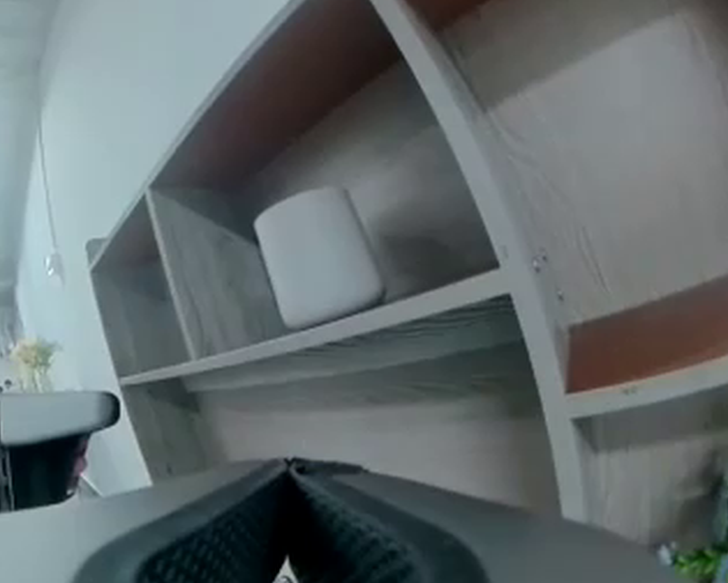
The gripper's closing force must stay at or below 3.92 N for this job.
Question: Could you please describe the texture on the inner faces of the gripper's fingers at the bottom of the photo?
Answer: They are dark and covered in a fine, bumpy, grid-like texture.

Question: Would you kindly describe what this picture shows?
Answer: A tilted view past a dark gripper shows a wooden shelving unit with a rounded whitish object in one compartment, a pale wall, and some flowers in the background at the left.

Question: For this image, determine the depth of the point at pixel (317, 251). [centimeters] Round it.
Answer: ~25 centimeters

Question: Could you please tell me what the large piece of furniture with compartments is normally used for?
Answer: It is a shelving unit, normally used for storing or displaying things.

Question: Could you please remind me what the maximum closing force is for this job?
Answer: The maximum closing force is 3.92 N.

